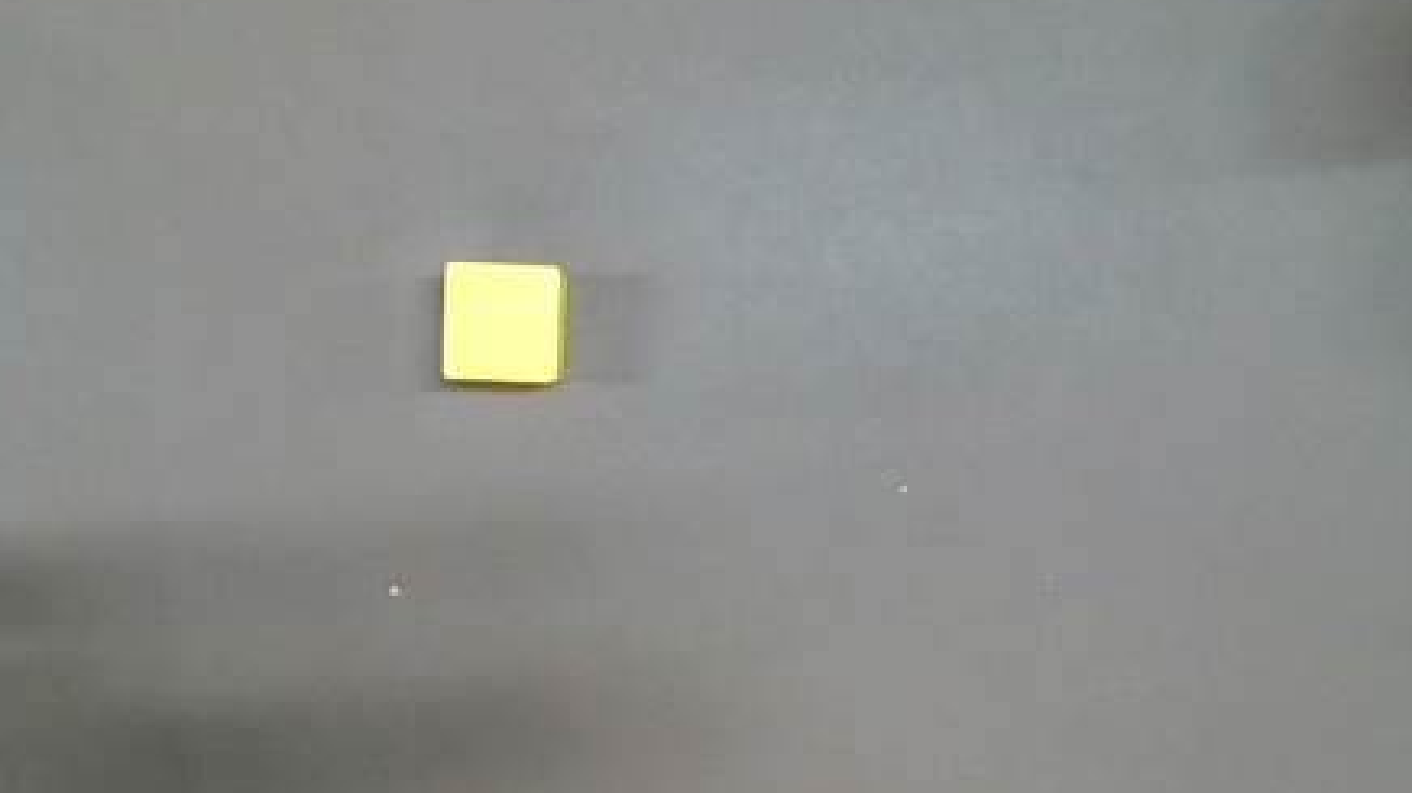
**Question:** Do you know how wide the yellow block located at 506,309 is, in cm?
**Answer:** 5.1 cm

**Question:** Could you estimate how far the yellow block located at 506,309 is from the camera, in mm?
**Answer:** 526 mm

